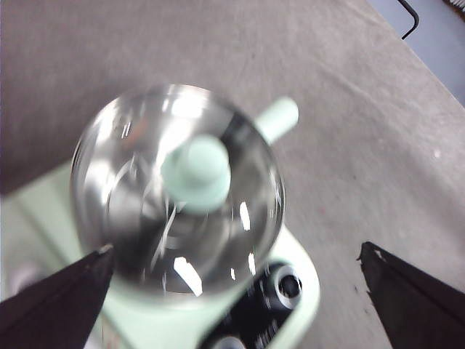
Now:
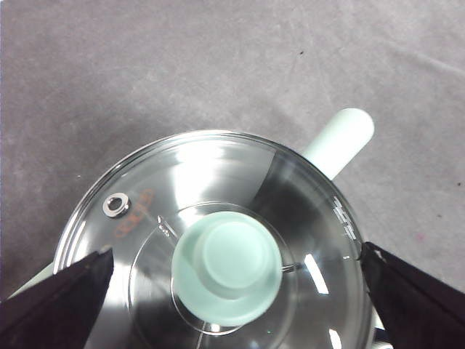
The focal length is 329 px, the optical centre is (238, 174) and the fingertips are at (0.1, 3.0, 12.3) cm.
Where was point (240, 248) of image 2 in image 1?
[210, 156]
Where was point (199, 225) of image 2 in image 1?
[182, 145]
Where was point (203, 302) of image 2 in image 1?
[179, 190]
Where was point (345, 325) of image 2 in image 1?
[260, 237]
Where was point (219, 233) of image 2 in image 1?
[198, 146]
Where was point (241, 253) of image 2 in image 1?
[210, 159]
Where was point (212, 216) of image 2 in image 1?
[192, 139]
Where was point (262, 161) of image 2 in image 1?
[222, 120]
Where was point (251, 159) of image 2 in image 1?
[215, 117]
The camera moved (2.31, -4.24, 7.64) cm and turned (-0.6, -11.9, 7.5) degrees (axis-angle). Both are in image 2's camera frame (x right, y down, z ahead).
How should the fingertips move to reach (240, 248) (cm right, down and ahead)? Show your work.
Same point in image 1: (210, 156)
Lens distortion: small
Without the rotation = (210, 156) rotated by (0.6, 11.9, -7.5) degrees = (276, 152)
Disparity in y = 152 - 248 = -96 px
Pixels from centre = 152 - 174 = -22 px
Depth = (focal length * move down - pixels from centre * move ahead) / disparity = (329 * (-4.24) - (-22) * 7.64) / (-96) = (-1394.96 - (-168.08)) / (-96) = -1226.88 / (-96) = 12.8 cm
Right of the camera = (x - centre x) * depth / focal length = (240 - 238) * 12.8 / 329 = 0.1 cm
Down from the camera = (y - centre y) * depth / focal length = (248 - 174) * 12.8 / 329 = 2.9 cm
Offset = (right, down, depth) - fingertips = (0.1, 2.9, 12.8) - (0.1, 3.0, 12.3) = (0.0, -0.1, 0.5) cm
Between the fingers? yes
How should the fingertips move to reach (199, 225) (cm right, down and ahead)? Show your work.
Same point in image 1: (182, 145)
Lens distortion: small
Without the rotation = (182, 145) rotated by (0.6, 11.9, -7.5) degrees = (247, 145)
Disparity in y = 145 - 225 = -80 px
Pixels from centre = 145 - 174 = -29 px
Depth = (focal length * move down - pixels from centre * move ahead) / disparity = (329 * (-4.24) - (-29) * 7.64) / (-80) = (-1394.96 - (-221.56)) / (-80) = -1173.4 / (-80) = 14.7 cm
Right of the camera = (x - centre x) * depth / focal length = (199 - 238) * 14.7 / 329 = -1.7 cm
Down from the camera = (y - centre y) * depth / focal length = (225 - 174) * 14.7 / 329 = 2.3 cm
Offset = (right, down, depth) - fingertips = (-1.7, 2.3, 14.7) - (0.1, 3.0, 12.3) = (-1.8, -0.7, 2.4) cm
Between the fingers? no
